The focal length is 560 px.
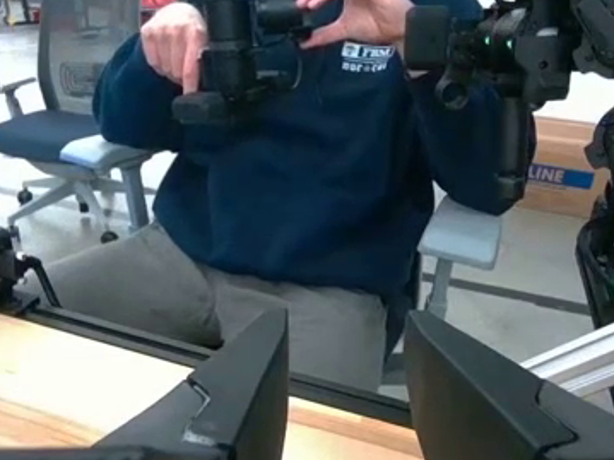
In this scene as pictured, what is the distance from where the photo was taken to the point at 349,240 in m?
0.59

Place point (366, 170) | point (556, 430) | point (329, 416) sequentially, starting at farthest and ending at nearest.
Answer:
point (366, 170), point (329, 416), point (556, 430)

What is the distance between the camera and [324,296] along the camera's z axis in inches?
23.35

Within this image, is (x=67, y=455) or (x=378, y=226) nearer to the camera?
(x=67, y=455)

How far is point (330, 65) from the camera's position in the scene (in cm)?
56.0

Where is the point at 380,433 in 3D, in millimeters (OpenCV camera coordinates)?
(43, 120, 325)

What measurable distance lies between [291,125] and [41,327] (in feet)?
1.01

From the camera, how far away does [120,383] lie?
36.4 cm

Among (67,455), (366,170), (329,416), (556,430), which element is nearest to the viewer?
(67,455)

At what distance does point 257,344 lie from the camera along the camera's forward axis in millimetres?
87

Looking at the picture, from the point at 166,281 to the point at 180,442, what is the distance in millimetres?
571

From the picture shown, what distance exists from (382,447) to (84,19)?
6.929 feet

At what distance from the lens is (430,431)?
0.09m

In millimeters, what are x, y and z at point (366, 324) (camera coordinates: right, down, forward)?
(64, 101, 594)

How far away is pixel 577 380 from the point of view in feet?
0.86

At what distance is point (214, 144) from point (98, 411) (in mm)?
333

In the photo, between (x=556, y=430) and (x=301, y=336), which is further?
(x=301, y=336)

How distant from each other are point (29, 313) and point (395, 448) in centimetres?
27.7

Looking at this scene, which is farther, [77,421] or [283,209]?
[283,209]

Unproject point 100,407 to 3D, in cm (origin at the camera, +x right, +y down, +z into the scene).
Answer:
(-13.2, 11.4, 34.8)

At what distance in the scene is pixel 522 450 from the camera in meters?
0.06

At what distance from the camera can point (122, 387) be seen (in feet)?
1.19

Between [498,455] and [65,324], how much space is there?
0.39 meters
